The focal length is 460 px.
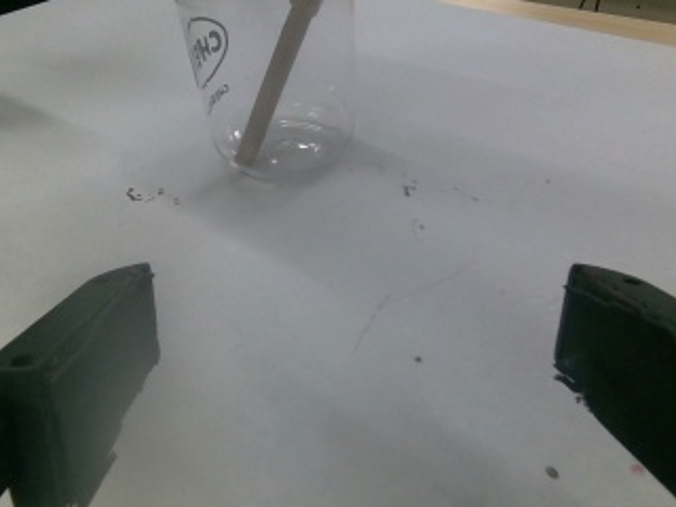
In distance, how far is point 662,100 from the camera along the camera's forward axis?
0.855ft

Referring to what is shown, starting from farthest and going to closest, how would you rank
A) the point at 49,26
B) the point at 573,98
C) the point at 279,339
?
the point at 49,26
the point at 573,98
the point at 279,339

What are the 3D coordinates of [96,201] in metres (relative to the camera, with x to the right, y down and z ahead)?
(-0.117, -0.025, 0.215)

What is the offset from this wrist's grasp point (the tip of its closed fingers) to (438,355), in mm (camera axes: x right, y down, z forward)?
(30, 27, 39)

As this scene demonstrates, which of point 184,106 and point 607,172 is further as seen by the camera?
point 184,106

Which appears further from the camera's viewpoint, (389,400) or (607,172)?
(607,172)

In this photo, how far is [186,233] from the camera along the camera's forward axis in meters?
0.198

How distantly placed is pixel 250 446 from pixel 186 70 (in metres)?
0.273

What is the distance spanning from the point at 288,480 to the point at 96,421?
2.82 inches

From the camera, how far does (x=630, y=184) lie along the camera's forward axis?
0.691 ft

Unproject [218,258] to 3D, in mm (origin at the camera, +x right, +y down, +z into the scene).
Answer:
(-49, 2, 186)

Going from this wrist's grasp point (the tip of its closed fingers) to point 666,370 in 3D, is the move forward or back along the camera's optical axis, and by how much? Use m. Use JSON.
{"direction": "back", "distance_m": 0.040}

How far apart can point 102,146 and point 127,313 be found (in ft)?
0.689

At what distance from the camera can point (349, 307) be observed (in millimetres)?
167

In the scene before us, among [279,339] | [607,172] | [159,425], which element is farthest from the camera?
[607,172]

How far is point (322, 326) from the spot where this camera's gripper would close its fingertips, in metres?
0.053

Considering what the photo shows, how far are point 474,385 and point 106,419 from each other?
0.108 m

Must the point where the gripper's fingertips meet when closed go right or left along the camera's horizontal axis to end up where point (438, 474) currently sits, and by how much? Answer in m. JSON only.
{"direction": "right", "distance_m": 0.024}

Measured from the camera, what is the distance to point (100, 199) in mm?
217

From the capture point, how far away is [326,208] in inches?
8.12

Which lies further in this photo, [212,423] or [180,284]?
[180,284]

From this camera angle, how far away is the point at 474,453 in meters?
0.130

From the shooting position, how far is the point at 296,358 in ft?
0.500

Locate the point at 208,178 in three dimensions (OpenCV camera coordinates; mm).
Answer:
(-65, -37, 226)

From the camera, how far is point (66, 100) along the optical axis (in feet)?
0.960

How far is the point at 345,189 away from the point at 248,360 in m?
0.097

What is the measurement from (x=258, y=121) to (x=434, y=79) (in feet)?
0.453
